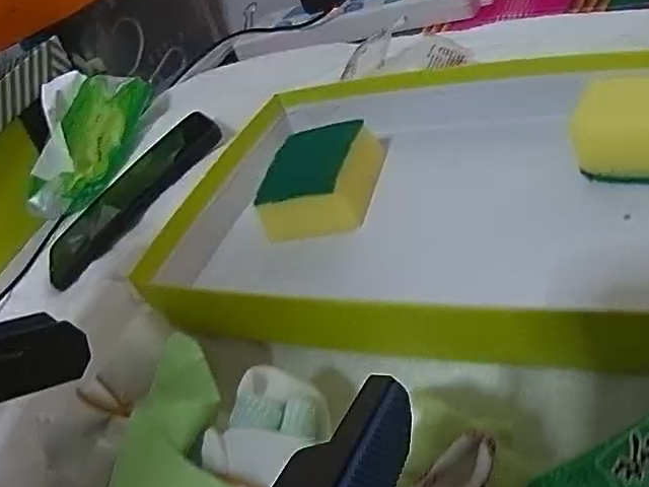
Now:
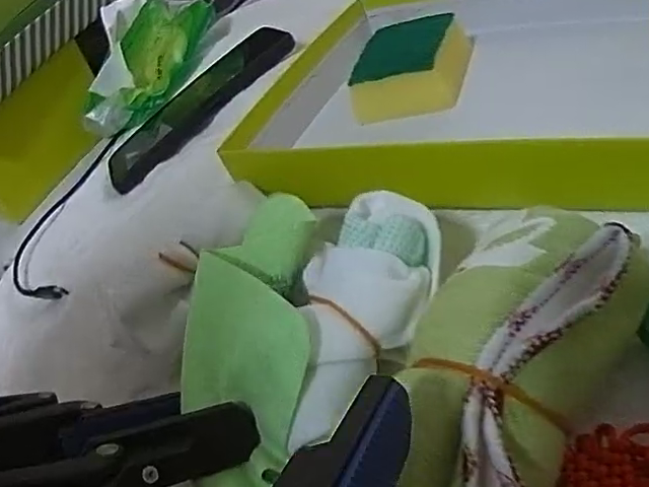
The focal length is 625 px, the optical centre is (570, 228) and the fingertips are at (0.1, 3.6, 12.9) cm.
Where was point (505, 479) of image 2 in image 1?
out of view
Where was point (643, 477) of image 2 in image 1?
out of view
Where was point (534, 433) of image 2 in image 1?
out of view
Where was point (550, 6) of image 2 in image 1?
[466, 105]
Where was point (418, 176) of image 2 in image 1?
[310, 325]
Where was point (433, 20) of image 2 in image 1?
[341, 129]
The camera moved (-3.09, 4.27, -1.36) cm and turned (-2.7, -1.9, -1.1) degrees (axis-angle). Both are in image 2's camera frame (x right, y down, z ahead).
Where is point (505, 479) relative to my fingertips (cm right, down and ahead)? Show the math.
In image 1: out of view, so can't triangulate
Depth ≈ 12.4 cm
Right of the camera ≈ -1.4 cm
Down from the camera ≈ 5.3 cm
Offset = (right, down, depth) - fingertips = (-1.4, 5.3, 12.4) - (0.1, 3.6, 12.9) = (-1.5, 1.7, -0.5) cm
Would closing now pinch that exact spot? maybe
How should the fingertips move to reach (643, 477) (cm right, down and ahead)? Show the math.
In image 1: out of view, so can't triangulate
Depth ≈ 14.2 cm
Right of the camera ≈ 1.8 cm
Down from the camera ≈ 6.0 cm
Offset = (right, down, depth) - fingertips = (1.8, 6.0, 14.2) - (0.1, 3.6, 12.9) = (1.7, 2.4, 1.3) cm
Would closing now pinch that exact spot? no
